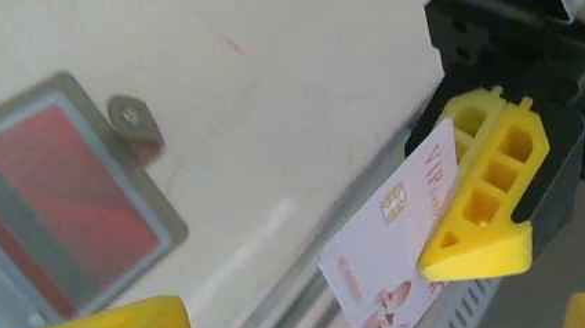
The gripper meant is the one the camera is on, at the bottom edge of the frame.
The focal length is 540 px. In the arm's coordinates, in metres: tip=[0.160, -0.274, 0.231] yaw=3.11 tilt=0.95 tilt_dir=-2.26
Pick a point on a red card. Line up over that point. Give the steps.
Red card: at (57, 190)
Spot straight below the gripper: (84, 285)
Gap right in the picture ≈ -0.017 m
Gap up in the picture ≈ 0.042 m
Picture right, in the arm's axes = (cos(yaw), sin(yaw)) = (cos(3.11), sin(3.11)) = (-1.000, 0.032)
Picture up, in the arm's axes = (-sin(yaw), cos(yaw)) = (-0.032, -1.000)
Move = gap right · picture right + gap up · picture up = -0.017 · (-1.000, 0.032) + 0.042 · (-0.032, -1.000) = (0.016, -0.043) m
Target = tip + move = (0.160, -0.274) + (0.016, -0.043) = (0.176, -0.317) m
Distance to move = √(0.016² + (-0.043)²) = 0.046 m
Lined up before the move (within 0.02 m)? 0.046 ≥ 0.02, so no
